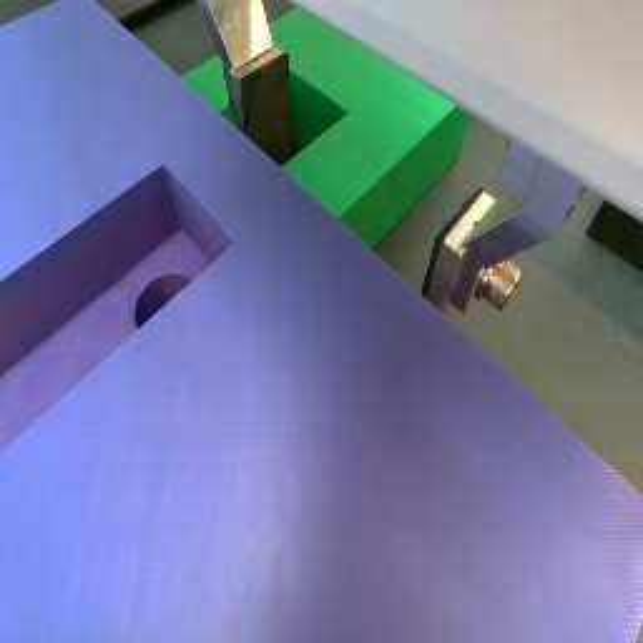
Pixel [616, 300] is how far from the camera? ~0.160 m
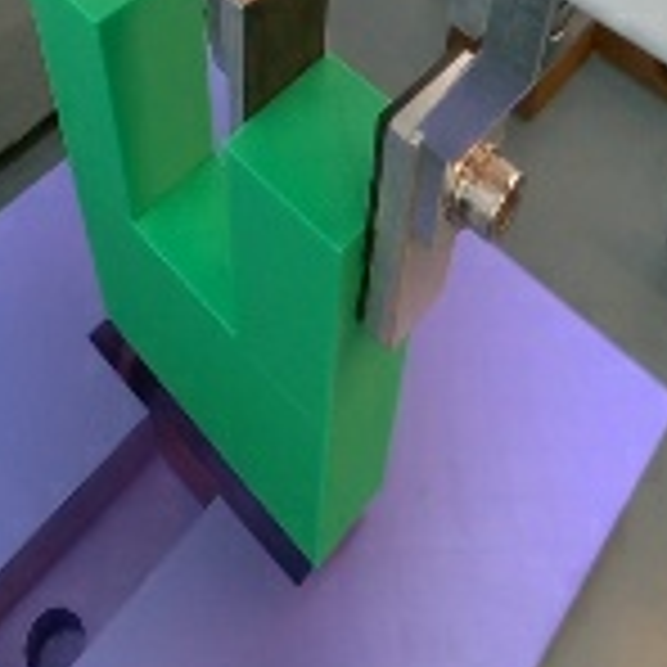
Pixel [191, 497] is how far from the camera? ~0.247 m
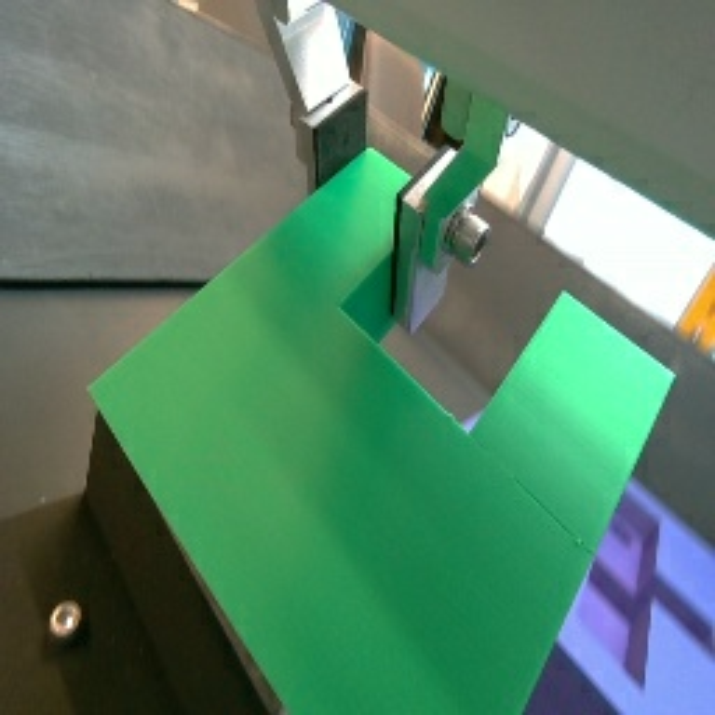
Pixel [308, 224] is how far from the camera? ~0.128 m
